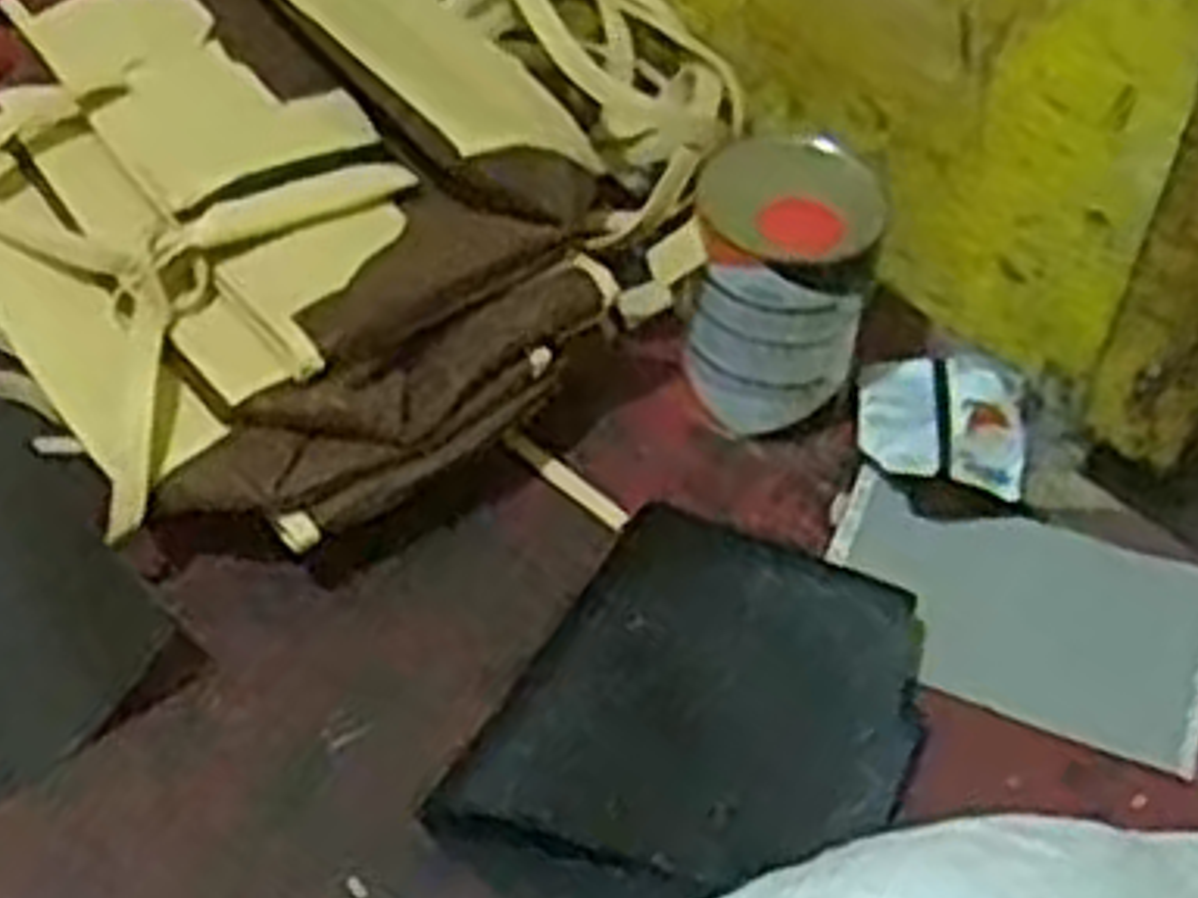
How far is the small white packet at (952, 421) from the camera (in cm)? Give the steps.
Endpoints: (855, 430), (1027, 430)
True span ≈ 9.2 cm
Span in the image = 1027 - 855 = 172 px
Focal length ≈ 1770 px
Depth = focal length · true span / span in the image = 1770 · 9.2 / 172 = 94.7 cm
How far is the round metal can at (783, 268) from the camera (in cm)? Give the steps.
Endpoints: (793, 131), (765, 438)
True span ≈ 16.3 cm
Span in the image = √((793 - 765)² + (438 - 131)²) = 308 px
Depth = focal length · true span / span in the image = 1770 · 16.3 / 308 = 93.7 cm
